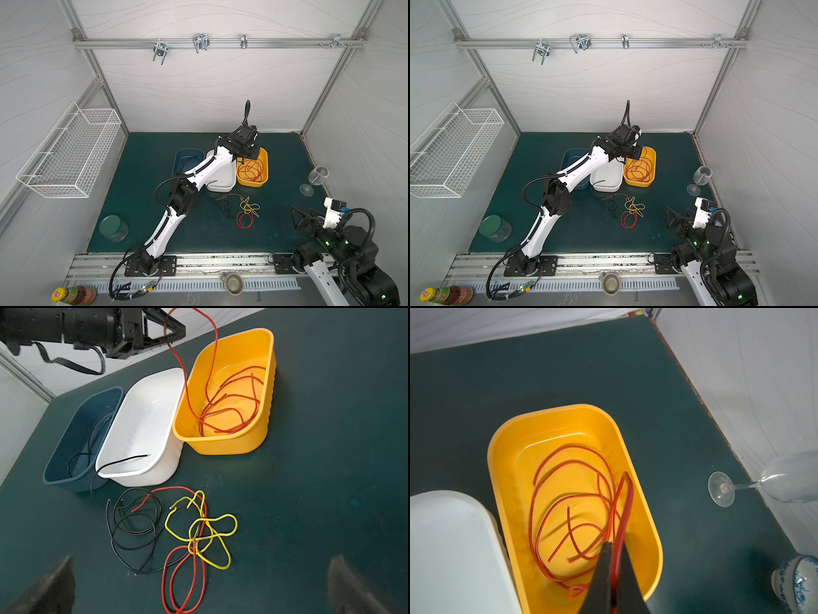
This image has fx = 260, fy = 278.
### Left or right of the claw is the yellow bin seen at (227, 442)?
right

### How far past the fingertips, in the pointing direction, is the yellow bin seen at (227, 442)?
approximately 0.273 meters

